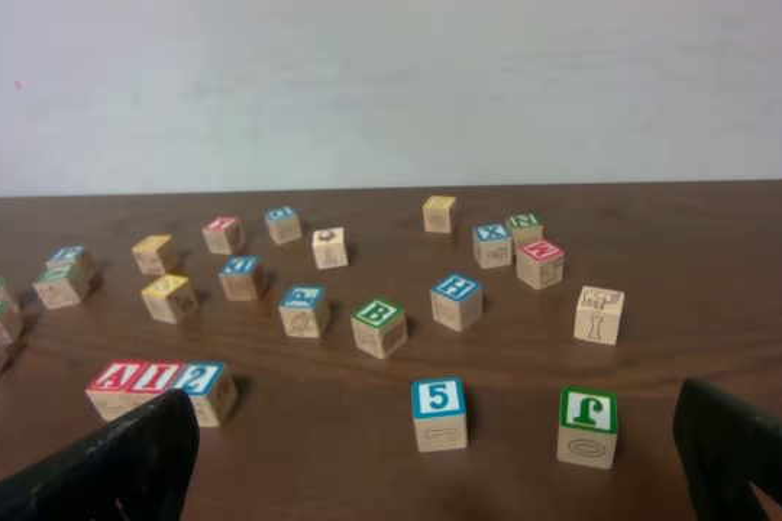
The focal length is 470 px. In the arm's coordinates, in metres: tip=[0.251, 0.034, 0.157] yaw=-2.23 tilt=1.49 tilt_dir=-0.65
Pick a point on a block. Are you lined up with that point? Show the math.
Block: at (587, 439)
Going straight down, the gripper lands: below the picture
Gap right in the picture ≈ 0.072 m
Gap up in the picture ≈ 0.109 m
Picture right, in the arm's axes = (cos(yaw), sin(yaw)) = (cos(-2.23), sin(-2.23)) = (-0.612, -0.790)
Picture up, in the arm's axes = (-sin(yaw), cos(yaw)) = (0.790, -0.612)
Move = gap right × picture right + gap up × picture up = 0.072 × (-0.612, -0.790) + 0.109 × (0.790, -0.612) = (0.042, -0.124) m
Target = tip + move = (0.251, 0.034) + (0.042, -0.124) = (0.293, -0.090) m
Length of the move = √(0.042² + (-0.124)²) = 0.131 m
Lined up (within 0.02 m)? 0.131 ≥ 0.02, so no
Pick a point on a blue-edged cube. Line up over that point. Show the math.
Blue-edged cube: at (458, 290)
Going straight down, the gripper lands: below the picture
Gap right in the picture ≈ 0.009 m
Gap up in the picture ≈ 0.245 m
Picture right, in the arm's axes = (cos(yaw), sin(yaw)) = (cos(-2.23), sin(-2.23)) = (-0.612, -0.790)
Picture up, in the arm's axes = (-sin(yaw), cos(yaw)) = (0.790, -0.612)
Move = gap right × picture right + gap up × picture up = 0.009 × (-0.612, -0.790) + 0.245 × (0.790, -0.612) = (0.188, -0.157) m
Target = tip + move = (0.251, 0.034) + (0.188, -0.157) = (0.439, -0.123) m
Length of the move = √(0.188² + (-0.157)²) = 0.245 m
Lined up to begin with (within 0.02 m)? 0.245 ≥ 0.02, so no
